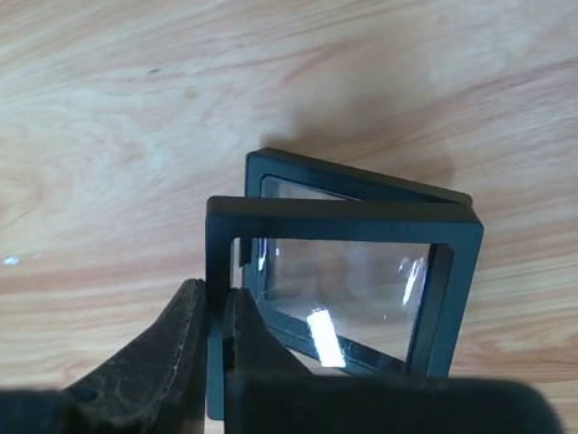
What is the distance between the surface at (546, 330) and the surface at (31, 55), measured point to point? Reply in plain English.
Roughly 202 millimeters in a straight line.
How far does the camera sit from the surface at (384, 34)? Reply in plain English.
It's roughly 158 millimeters from the lens.
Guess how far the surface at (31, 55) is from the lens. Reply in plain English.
I'd say 182 millimeters.
